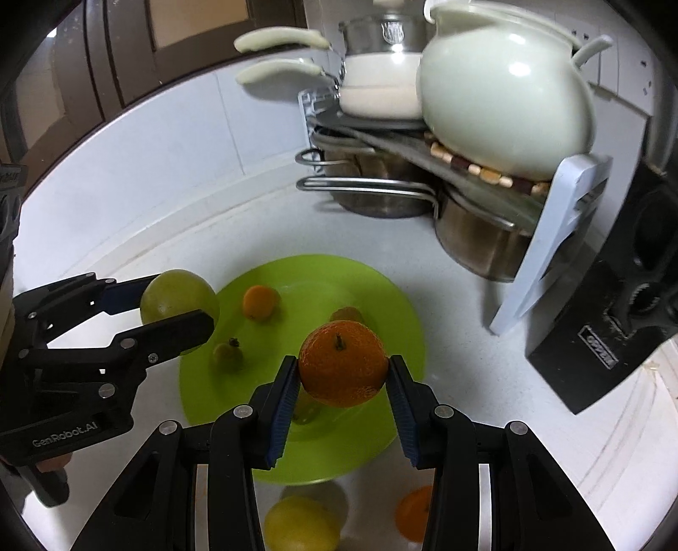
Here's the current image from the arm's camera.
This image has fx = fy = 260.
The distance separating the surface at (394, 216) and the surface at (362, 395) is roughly two hundred eighty-one millimetres.
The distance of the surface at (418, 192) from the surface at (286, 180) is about two hundred sixty-five millimetres.
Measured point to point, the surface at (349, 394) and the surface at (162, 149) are four hundred forty-two millimetres apart.
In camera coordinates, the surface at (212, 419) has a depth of one hundred seventy-six millimetres.
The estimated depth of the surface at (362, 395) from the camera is one hundred three millimetres.
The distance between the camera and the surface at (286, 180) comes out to four hundred thirty-two millimetres.
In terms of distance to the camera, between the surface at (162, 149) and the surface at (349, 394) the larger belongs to the surface at (162, 149).
